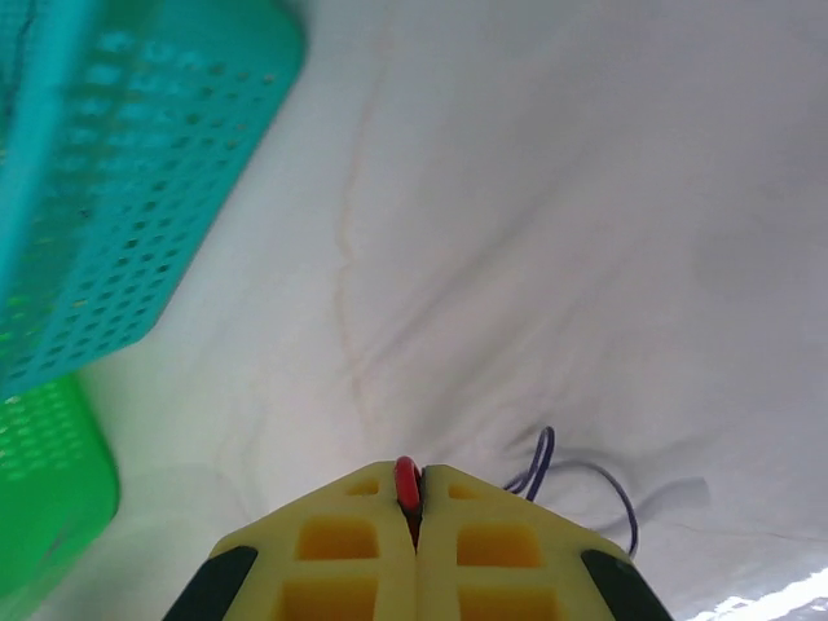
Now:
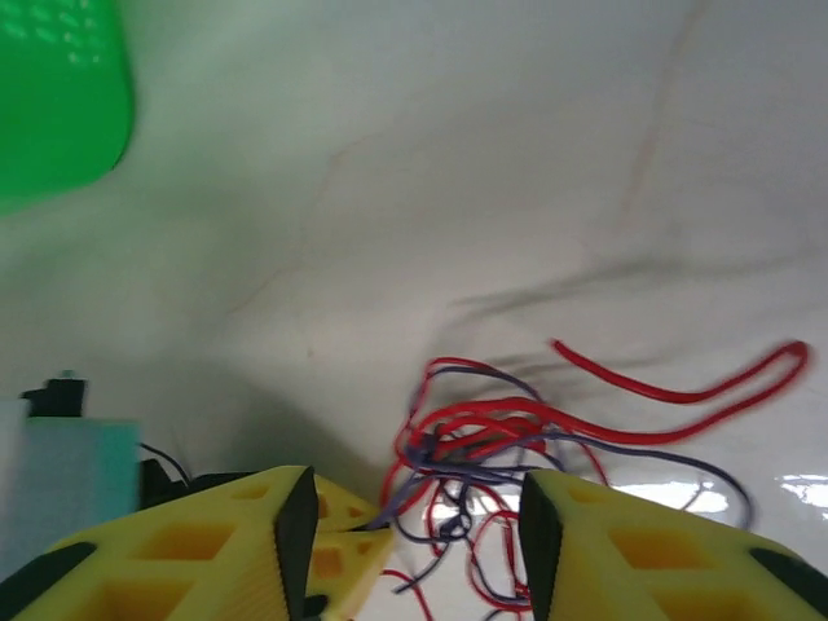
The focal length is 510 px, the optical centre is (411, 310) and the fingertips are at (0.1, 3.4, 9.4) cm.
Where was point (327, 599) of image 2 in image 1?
out of view
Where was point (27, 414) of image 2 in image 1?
out of view
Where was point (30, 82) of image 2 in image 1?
[31, 499]
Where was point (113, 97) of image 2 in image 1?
[95, 471]
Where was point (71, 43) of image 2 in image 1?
[57, 457]
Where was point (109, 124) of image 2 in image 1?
[97, 490]
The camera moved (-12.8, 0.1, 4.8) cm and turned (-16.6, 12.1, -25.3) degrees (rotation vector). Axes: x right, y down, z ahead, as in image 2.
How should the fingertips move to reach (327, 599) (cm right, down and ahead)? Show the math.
In image 1: out of view, so can't triangulate
Depth by eye ≈ 15.9 cm
Right of the camera = (x - centre x) · depth / focal length = (327 - 411) · 15.9 / 510 = -2.6 cm
Down from the camera = (y - centre y) · depth / focal length = (599 - 310) · 15.9 / 510 = 9.0 cm
From the fingertips = (right, down, depth) - fingertips = (-2.6, 9.0, 15.9) - (0.1, 3.4, 9.4) = (-2.7, 5.6, 6.5) cm
Between the fingers? no
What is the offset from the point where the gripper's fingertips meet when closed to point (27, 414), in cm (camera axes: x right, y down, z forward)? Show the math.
In image 1: out of view, so can't triangulate
Depth by eye ≈ 11.0 cm
Right of the camera = (x - centre x) · depth / focal length = (27 - 411) · 11.0 / 510 = -8.3 cm
Down from the camera = (y - centre y) · depth / focal length = (414 - 310) · 11.0 / 510 = 2.2 cm
From the fingertips = (right, down, depth) - fingertips = (-8.3, 2.2, 11.0) - (0.1, 3.4, 9.4) = (-8.4, -1.2, 1.6) cm
Between the fingers? no
